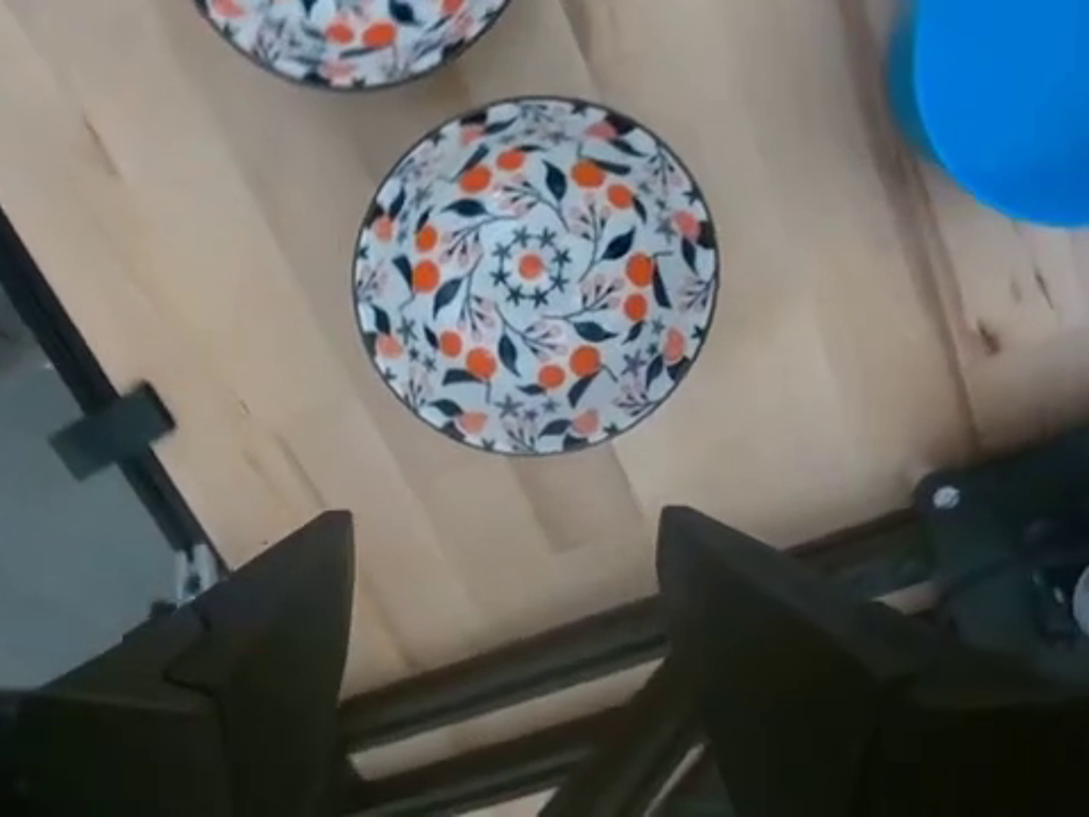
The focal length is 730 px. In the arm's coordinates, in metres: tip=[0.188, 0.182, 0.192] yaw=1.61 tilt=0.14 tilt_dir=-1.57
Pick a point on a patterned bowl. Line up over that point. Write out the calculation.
Patterned bowl: at (536, 259)
Spot straight below the gripper: (537, 291)
Offset right in the image ≈ -0.001 m
Offset up in the image ≈ 0.012 m
Image right, in the arm's axes = (cos(yaw), sin(yaw)) = (cos(1.61), sin(1.61)) = (-0.039, 0.999)
Image up, in the arm's axes = (-sin(yaw), cos(yaw)) = (-0.999, -0.039)
Move = offset right × image right + offset up × image up = -0.001 × (-0.039, 0.999) + 0.012 × (-0.999, -0.039) = (-0.012, -0.001) m
New position = tip + move = (0.188, 0.182) + (-0.012, -0.001) = (0.176, 0.181) m
Length of the move = √((-0.012)² + (-0.001)²) = 0.012 m
Lined up before moving (within 0.02 m)? 0.012 < 0.02, so yes
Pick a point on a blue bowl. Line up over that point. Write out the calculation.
Blue bowl: at (1031, 80)
Spot straight below the gripper: (537, 291)
Offset right in the image ≈ 0.167 m
Offset up in the image ≈ 0.078 m
Image right, in the arm's axes = (cos(yaw), sin(yaw)) = (cos(1.61), sin(1.61)) = (-0.039, 0.999)
Image up, in the arm's axes = (-sin(yaw), cos(yaw)) = (-0.999, -0.039)
Move = offset right × image right + offset up × image up = 0.167 × (-0.039, 0.999) + 0.078 × (-0.999, -0.039) = (-0.084, 0.164) m
New position = tip + move = (0.188, 0.182) + (-0.084, 0.164) = (0.104, 0.346) m
Length of the move = √((-0.084)² + 0.164²) = 0.184 m
Lined up before moving (within 0.02 m)? 0.184 ≥ 0.02, so no
